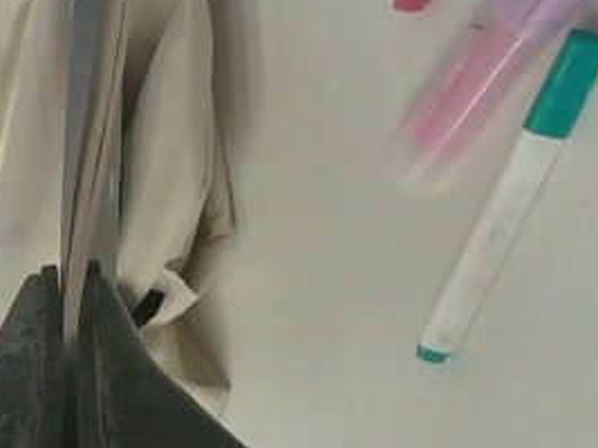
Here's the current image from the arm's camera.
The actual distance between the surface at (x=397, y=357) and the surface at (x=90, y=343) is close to 0.273m.
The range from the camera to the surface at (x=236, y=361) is 0.470m.
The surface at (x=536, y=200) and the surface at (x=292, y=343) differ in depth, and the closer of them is the surface at (x=536, y=200).
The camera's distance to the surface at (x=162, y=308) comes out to 0.458m.
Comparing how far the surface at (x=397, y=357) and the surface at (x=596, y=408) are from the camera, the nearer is the surface at (x=596, y=408).
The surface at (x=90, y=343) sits 0.110m from the camera.
